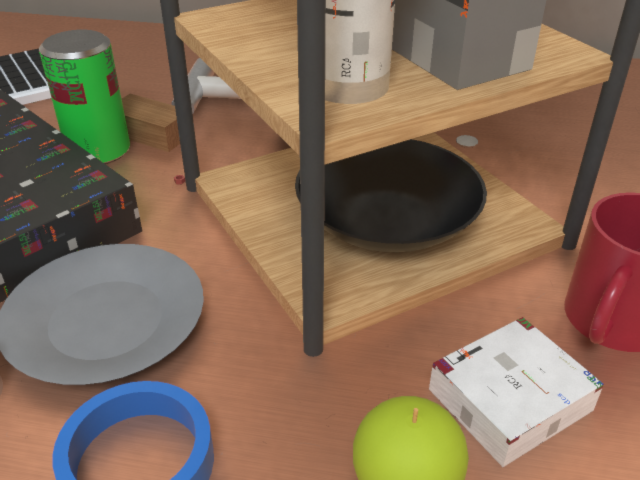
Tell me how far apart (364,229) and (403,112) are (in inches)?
6.86

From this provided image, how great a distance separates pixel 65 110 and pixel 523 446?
0.513m

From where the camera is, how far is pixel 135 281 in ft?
1.854

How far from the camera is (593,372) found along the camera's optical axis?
0.496 m

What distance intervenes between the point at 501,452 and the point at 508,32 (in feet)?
0.892

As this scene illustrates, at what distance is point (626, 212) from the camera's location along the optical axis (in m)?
0.527

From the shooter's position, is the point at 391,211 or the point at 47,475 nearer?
the point at 47,475

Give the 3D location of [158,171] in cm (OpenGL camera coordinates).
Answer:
(-16.5, 7.0, -70.5)

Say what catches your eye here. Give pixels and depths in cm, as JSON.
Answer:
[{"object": "bowl", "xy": [400, 197], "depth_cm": 63.7}, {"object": "block", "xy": [151, 122], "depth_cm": 72.4}]

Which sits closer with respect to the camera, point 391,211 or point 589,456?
point 589,456

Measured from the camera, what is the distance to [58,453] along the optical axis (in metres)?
0.414

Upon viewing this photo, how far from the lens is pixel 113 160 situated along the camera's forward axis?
0.714 meters

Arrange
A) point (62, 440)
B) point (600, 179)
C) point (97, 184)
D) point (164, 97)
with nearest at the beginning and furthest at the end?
point (62, 440) → point (97, 184) → point (600, 179) → point (164, 97)

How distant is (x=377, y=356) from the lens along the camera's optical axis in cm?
50.8

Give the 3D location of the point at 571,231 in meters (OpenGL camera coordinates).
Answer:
(0.216, 0.007, -0.594)

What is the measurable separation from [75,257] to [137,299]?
7.0 cm

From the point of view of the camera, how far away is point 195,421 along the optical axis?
17.05 inches

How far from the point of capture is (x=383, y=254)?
578mm
